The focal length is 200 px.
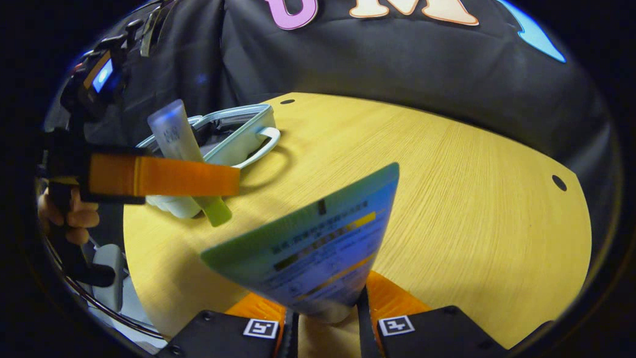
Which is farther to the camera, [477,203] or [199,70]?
[199,70]

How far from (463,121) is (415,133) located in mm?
213

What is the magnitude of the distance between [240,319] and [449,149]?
0.407 meters

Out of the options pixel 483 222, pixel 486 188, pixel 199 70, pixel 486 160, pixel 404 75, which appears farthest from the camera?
pixel 199 70

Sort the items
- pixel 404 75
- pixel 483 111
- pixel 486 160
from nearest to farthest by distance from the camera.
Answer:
pixel 486 160, pixel 483 111, pixel 404 75

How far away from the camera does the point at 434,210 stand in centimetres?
21.1

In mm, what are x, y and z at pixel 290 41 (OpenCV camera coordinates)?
(-120, -624, 592)

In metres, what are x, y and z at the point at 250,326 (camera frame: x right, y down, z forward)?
(-0.032, 0.075, 0.061)

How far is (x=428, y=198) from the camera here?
22.8 centimetres

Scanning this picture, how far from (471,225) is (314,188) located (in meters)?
0.221

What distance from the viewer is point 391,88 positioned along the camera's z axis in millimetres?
505

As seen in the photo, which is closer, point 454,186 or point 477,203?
point 477,203

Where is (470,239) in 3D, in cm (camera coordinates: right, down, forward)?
(17.5, 7.7, 16.4)

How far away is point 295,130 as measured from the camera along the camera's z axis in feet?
1.475

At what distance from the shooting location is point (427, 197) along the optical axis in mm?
229

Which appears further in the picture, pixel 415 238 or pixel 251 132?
pixel 251 132

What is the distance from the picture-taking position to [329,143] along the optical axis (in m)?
0.378

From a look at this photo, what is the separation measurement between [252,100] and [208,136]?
2.163ft

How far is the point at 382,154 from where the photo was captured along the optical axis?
323mm

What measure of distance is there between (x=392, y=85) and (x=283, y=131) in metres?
0.360

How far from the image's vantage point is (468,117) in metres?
0.394

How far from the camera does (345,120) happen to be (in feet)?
1.512

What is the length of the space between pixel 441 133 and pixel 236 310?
0.472m
